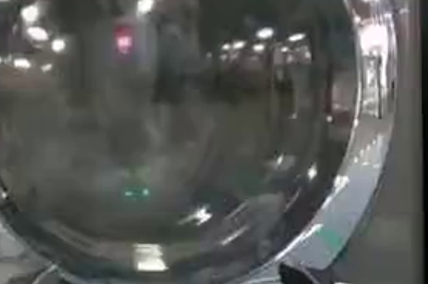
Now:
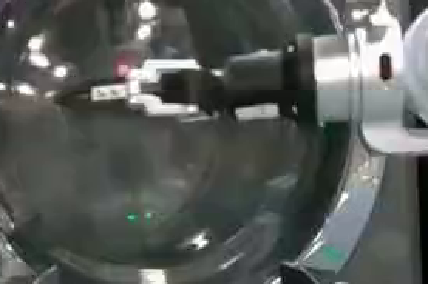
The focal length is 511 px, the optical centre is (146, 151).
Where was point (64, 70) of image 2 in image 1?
[61, 43]
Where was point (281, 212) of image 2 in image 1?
[282, 192]
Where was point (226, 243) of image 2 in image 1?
[226, 218]
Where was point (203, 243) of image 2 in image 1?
[203, 217]
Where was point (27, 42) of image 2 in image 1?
[21, 12]
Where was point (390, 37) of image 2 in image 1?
moved
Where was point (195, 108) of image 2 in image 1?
moved
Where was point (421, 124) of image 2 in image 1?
moved
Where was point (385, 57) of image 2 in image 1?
moved
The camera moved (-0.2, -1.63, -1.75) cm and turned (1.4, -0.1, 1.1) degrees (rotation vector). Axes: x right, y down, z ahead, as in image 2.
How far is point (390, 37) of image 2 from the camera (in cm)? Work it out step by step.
Match in image 1: it moved, so can't triangulate
Estimated depth ≈ 34.4 cm
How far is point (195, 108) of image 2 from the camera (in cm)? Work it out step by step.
Match in image 1: it moved, so can't triangulate
Estimated depth ≈ 37.1 cm
